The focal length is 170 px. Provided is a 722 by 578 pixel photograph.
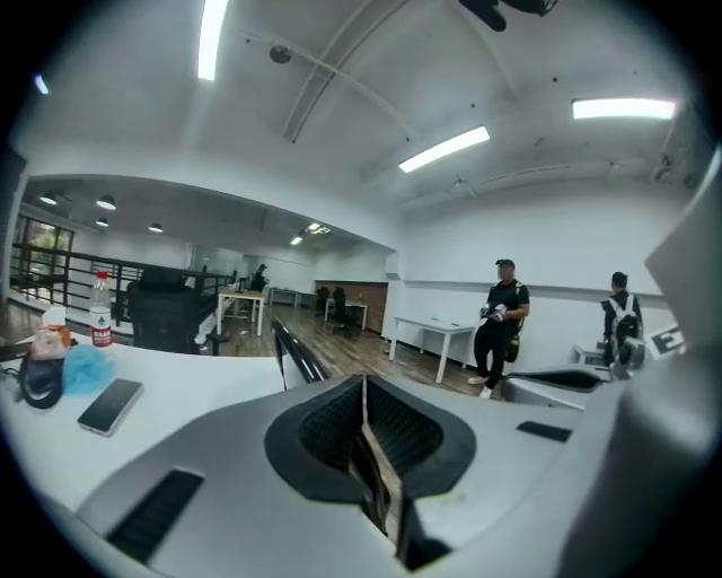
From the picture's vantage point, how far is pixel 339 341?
342.6 centimetres

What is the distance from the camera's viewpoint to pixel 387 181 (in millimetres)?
3086

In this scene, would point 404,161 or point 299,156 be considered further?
point 299,156

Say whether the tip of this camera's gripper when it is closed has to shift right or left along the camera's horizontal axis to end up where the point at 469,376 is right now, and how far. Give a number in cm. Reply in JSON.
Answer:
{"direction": "right", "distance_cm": 161.5}

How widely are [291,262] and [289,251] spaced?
1.330 feet

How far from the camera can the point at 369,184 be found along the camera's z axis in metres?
3.151

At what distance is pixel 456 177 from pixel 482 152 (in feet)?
2.284

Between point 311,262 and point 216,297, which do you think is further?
point 311,262

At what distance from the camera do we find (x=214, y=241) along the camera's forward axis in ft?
14.170

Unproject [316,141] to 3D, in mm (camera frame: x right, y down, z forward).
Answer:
(-855, -2618, 2342)

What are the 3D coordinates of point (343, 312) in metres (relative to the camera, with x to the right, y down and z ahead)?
(-0.538, 0.505, 4.120)

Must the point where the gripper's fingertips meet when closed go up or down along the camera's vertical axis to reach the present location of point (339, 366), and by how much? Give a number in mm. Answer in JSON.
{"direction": "down", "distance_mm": 997}

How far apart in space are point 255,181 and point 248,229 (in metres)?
3.600

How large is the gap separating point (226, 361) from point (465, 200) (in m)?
3.896

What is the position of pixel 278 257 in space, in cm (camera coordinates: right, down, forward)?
(-299.4, -115.5, 540.3)

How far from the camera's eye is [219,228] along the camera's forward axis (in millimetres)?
4356

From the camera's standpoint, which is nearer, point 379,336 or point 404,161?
point 404,161

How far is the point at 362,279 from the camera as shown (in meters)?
5.112

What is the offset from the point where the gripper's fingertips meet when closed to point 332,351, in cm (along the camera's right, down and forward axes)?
(-58.0, 98.1, 269.7)

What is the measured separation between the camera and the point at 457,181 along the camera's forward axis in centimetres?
219.9

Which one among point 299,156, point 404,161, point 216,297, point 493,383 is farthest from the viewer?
point 216,297

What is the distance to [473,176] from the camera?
2.354 meters

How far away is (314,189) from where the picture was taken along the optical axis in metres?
2.642

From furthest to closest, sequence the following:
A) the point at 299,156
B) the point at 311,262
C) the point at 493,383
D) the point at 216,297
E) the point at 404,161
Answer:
1. the point at 311,262
2. the point at 216,297
3. the point at 299,156
4. the point at 404,161
5. the point at 493,383

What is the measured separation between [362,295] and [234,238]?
464.3 centimetres

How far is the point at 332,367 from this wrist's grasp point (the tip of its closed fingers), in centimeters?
235.1

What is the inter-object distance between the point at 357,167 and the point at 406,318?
3.033 m
